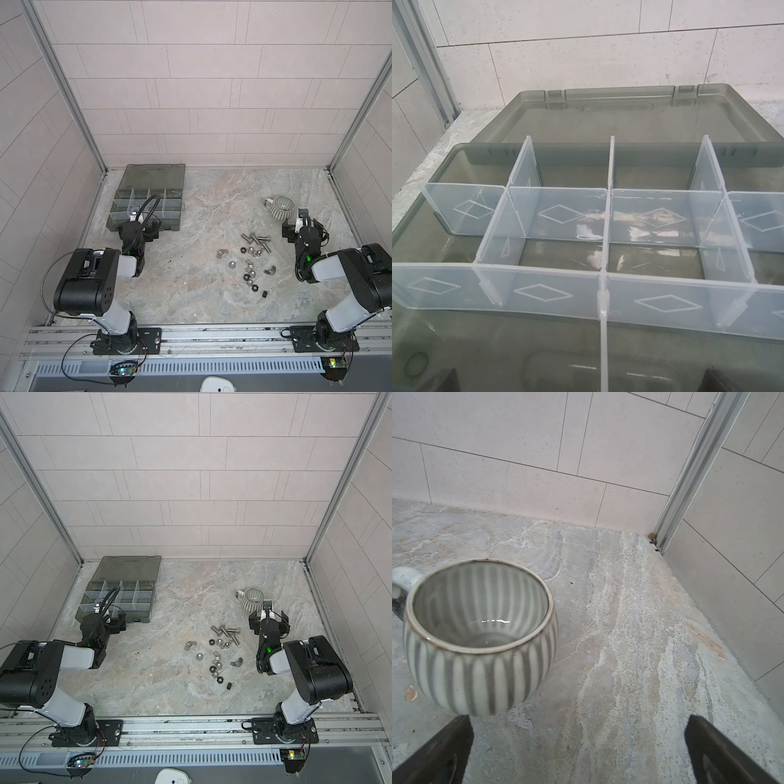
Is the tool tip left of the lid at pixel (620, 121)?
Yep.
How far must the jaws travel forward to reach the level of the lid at pixel (620, 121) (inches)? Tell me briefly.
About 12.2 inches.
